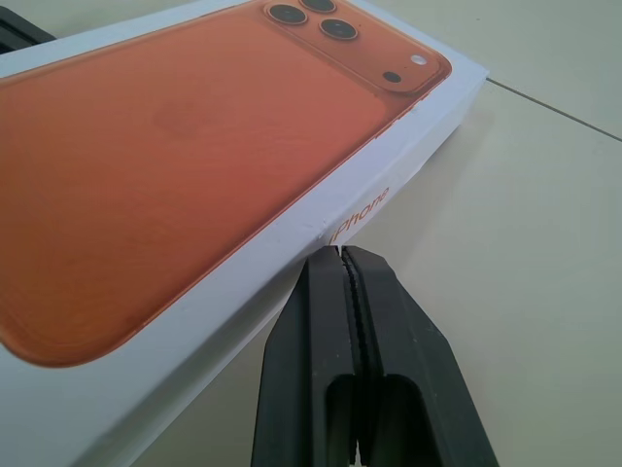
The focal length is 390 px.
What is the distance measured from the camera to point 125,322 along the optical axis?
7.2 centimetres

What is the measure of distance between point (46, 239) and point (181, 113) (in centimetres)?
4.9

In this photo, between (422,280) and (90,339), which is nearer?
(90,339)

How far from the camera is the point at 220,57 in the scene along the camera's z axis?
126 millimetres

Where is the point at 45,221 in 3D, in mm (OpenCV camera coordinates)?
(-56, -3, 81)

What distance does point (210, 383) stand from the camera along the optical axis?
97mm

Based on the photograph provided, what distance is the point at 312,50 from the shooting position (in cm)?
13.7

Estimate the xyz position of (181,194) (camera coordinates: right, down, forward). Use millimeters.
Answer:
(-30, -9, 91)

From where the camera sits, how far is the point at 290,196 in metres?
0.095

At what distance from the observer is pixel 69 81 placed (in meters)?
0.107

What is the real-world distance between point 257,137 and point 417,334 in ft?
0.224

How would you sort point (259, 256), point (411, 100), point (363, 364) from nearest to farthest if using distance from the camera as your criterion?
point (363, 364), point (259, 256), point (411, 100)

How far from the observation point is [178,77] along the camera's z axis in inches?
4.60

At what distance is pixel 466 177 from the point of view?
15.9cm

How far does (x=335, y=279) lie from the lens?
76 millimetres

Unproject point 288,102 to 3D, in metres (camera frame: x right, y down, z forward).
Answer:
(-0.005, -0.040, 0.117)

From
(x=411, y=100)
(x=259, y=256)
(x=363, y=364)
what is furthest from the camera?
(x=411, y=100)

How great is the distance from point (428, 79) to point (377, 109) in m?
0.031

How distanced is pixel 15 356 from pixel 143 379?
0.076ft

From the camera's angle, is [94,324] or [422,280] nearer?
[94,324]

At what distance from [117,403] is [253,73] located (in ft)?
0.331
